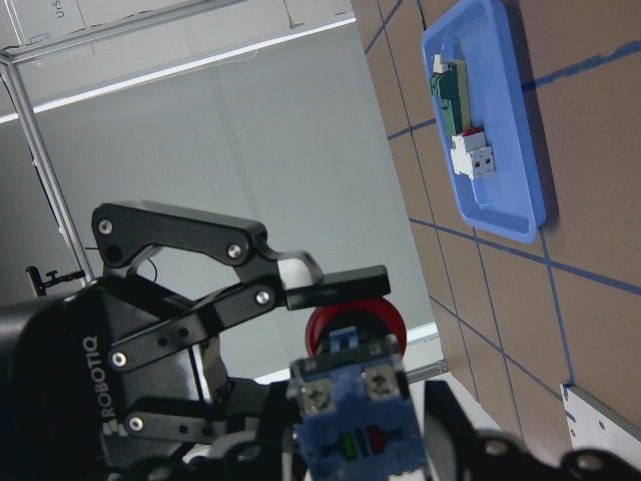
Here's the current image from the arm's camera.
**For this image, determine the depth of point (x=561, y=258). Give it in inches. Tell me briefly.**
The estimated depth of point (x=561, y=258) from the camera is 24.3 inches.

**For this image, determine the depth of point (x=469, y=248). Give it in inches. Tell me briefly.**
The estimated depth of point (x=469, y=248) from the camera is 37.3 inches.

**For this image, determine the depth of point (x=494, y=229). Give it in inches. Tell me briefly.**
The estimated depth of point (x=494, y=229) from the camera is 29.4 inches.

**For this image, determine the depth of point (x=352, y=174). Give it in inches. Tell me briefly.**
The estimated depth of point (x=352, y=174) from the camera is 93.4 inches.

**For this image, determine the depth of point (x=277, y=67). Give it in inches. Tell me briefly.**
The estimated depth of point (x=277, y=67) from the camera is 89.5 inches.

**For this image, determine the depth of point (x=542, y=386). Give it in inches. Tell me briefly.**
The estimated depth of point (x=542, y=386) from the camera is 31.6 inches.

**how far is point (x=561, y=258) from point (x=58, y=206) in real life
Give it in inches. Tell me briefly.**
Between point (x=58, y=206) and point (x=561, y=258), the distance is 46.3 inches.

